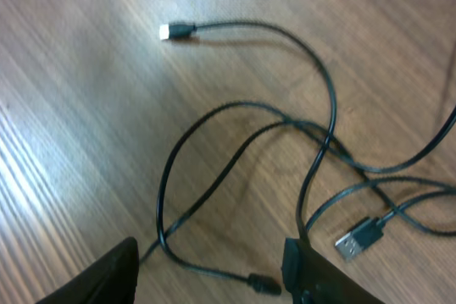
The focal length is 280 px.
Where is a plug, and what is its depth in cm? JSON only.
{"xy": [365, 233], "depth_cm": 17.7}
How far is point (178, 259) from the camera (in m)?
0.19
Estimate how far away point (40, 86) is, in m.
0.21
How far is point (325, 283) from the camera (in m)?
0.07
